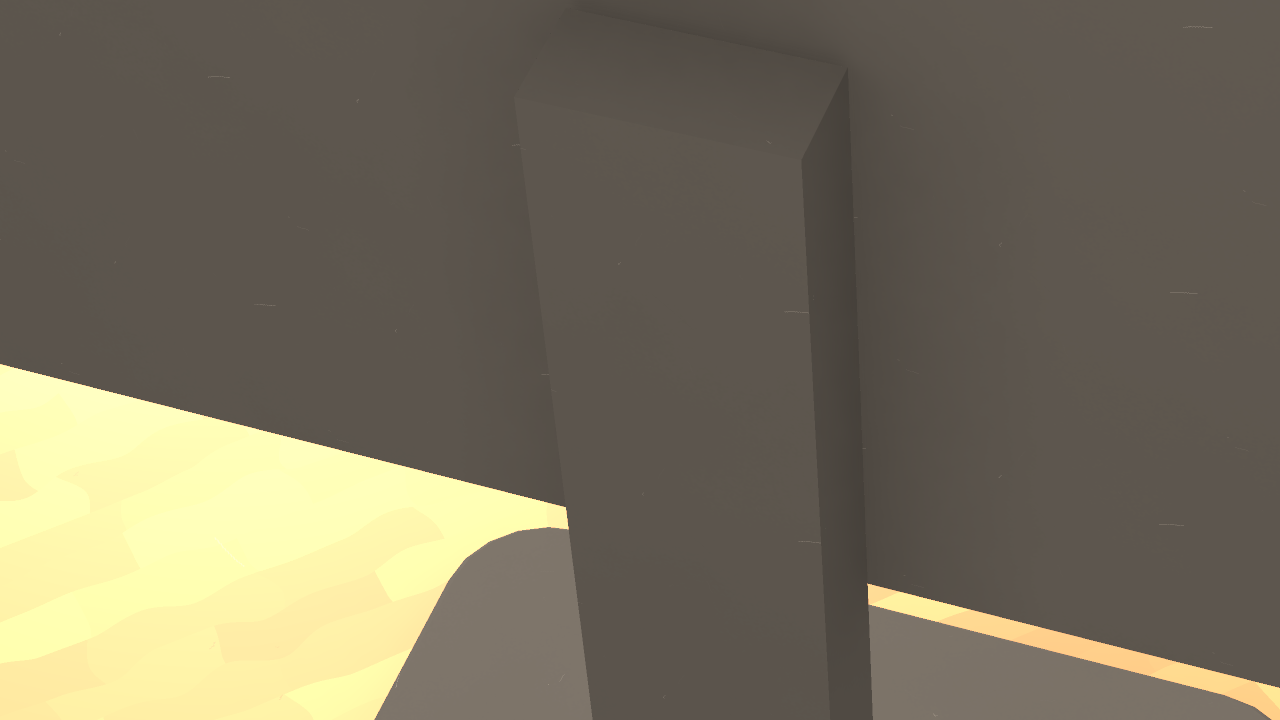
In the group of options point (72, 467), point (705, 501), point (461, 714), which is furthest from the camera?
point (72, 467)

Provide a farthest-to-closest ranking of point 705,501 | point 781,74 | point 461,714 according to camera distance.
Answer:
1. point 461,714
2. point 705,501
3. point 781,74

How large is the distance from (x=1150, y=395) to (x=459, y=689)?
270 millimetres

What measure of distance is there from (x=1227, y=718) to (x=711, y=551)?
0.674ft

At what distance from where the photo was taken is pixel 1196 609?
30.19 inches

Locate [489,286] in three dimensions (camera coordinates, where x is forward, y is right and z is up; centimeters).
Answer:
(77.6, -3.0, 1.5)

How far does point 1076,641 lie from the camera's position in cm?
95.3

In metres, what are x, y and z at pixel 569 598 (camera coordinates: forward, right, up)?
(0.961, -0.018, -0.060)

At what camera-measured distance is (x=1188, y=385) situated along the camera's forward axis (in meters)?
0.720

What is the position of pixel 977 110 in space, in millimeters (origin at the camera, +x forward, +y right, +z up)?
(689, 61, 45)

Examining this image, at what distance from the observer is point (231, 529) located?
0.997 metres

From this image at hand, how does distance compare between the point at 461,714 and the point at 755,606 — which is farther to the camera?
the point at 461,714

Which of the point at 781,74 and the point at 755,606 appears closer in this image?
the point at 781,74

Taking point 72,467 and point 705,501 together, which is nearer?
point 705,501

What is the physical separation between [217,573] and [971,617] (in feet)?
0.636

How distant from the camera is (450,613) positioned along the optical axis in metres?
0.960

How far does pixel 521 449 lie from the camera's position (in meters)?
0.812

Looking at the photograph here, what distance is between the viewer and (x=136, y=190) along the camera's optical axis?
2.614 ft

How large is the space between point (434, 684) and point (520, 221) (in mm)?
217

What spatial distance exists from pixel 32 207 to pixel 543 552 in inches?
8.10

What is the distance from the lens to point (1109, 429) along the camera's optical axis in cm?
73.8

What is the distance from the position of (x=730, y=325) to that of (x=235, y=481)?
32.1 centimetres

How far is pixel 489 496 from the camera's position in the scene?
999 millimetres
